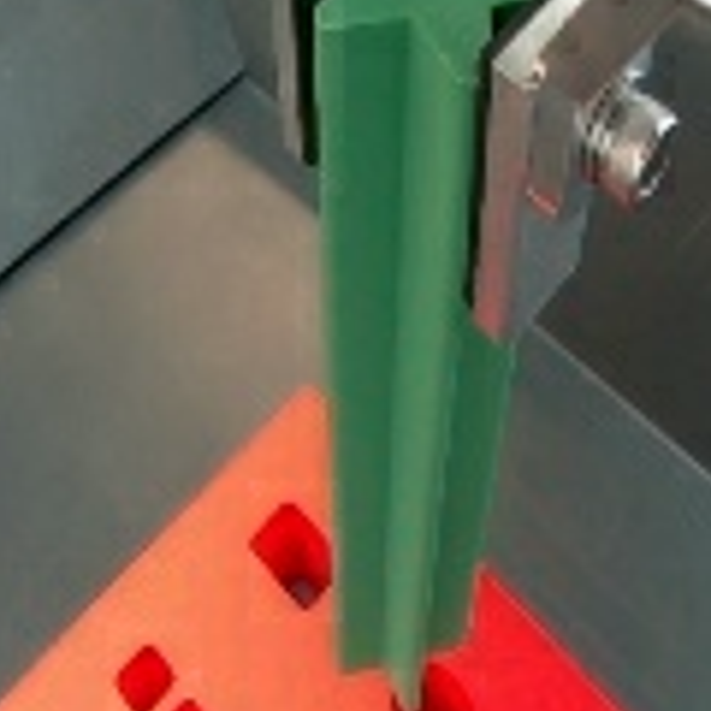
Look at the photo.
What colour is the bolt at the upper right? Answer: The bolt is silver.
I want the depth gap: how far behind the rod @ (405, 316) is the surface at (601, 702)? Answer: 18.9 centimetres
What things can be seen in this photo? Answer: A long green ridged peg, metal gripper parts with a bolt, a red-orange board with holes, and grey surfaces are in view.
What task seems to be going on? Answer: Inserting a peg into a hole
What is the distance between the camera and the surface at (103, 488)? Answer: 45.4 centimetres
